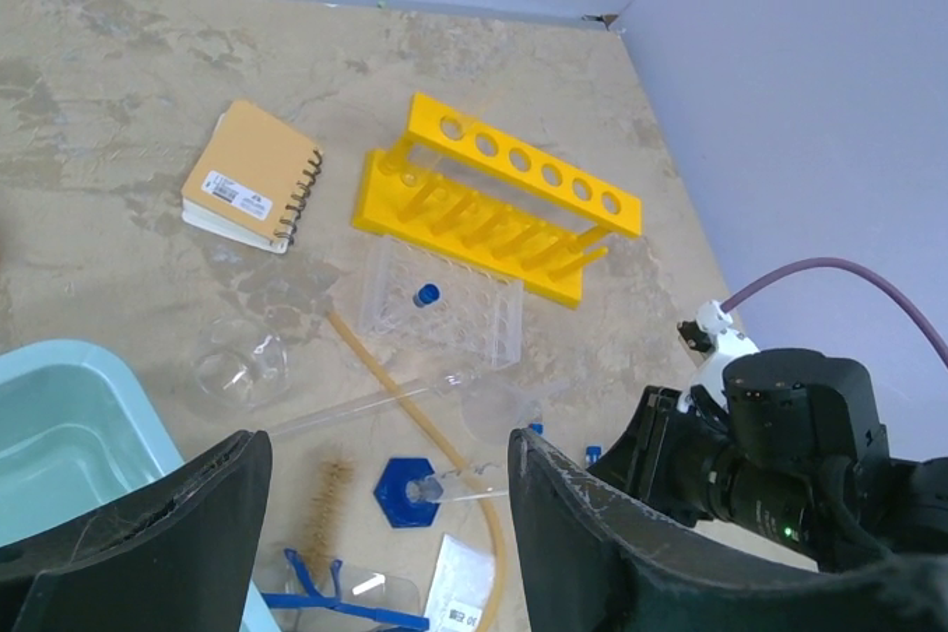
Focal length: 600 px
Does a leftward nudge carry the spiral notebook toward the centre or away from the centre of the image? away from the centre
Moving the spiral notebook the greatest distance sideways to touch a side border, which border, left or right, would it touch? right
